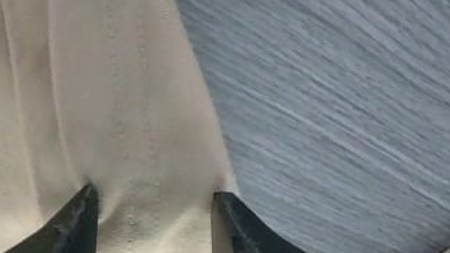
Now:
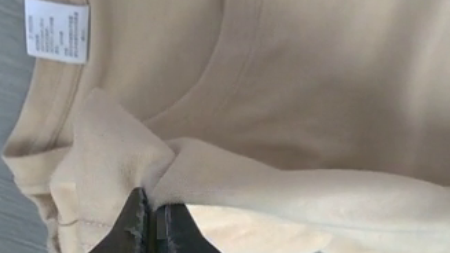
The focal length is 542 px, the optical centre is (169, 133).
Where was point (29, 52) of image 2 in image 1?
out of view
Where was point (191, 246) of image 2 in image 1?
on the gripper
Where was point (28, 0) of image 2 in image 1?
out of view
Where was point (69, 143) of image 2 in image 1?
out of view
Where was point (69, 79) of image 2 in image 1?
out of view
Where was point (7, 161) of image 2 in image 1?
out of view
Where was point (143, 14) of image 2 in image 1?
out of view
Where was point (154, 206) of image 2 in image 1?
on the gripper
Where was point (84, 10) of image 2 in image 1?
out of view
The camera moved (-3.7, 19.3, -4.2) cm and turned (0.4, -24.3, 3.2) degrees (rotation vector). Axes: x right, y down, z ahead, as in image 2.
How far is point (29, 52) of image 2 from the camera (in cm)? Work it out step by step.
Match in image 1: out of view, so can't triangulate
Depth ≈ 27.5 cm
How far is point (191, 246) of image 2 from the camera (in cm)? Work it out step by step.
Match in image 1: it moves with the camera, so can't triangulate
Depth ≈ 10.0 cm
